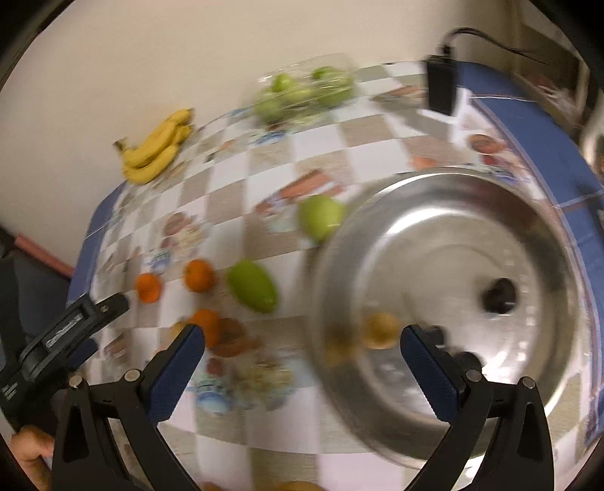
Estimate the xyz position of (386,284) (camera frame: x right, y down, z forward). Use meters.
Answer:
(0.068, 0.020, 0.176)

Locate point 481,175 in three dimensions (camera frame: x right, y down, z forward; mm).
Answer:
(158, -74, 148)

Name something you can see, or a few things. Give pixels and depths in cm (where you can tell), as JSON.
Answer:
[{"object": "steel bowl", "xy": [529, 212]}, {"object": "oranges", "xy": [198, 276], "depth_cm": 21.7}, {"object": "yellow fruit", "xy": [380, 329], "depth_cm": 14.7}, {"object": "black charger", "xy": [440, 89], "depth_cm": 16.2}]

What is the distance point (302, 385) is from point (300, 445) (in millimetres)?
55

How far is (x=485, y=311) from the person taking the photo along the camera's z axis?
138mm

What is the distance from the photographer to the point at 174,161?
0.408 m

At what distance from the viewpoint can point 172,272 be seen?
0.886ft

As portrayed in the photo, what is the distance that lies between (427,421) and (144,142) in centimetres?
65.0

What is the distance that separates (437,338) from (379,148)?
210 millimetres

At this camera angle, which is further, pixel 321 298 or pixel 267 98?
pixel 267 98

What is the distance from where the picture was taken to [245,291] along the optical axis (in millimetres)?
183

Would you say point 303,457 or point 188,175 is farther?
point 188,175

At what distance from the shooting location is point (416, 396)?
134mm

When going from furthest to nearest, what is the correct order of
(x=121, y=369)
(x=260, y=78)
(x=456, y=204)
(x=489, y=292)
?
(x=260, y=78) → (x=121, y=369) → (x=456, y=204) → (x=489, y=292)

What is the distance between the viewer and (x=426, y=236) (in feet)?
0.583

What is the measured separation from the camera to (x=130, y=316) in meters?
0.274

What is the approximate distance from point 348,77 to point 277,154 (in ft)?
0.501

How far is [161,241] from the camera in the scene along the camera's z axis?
305 millimetres
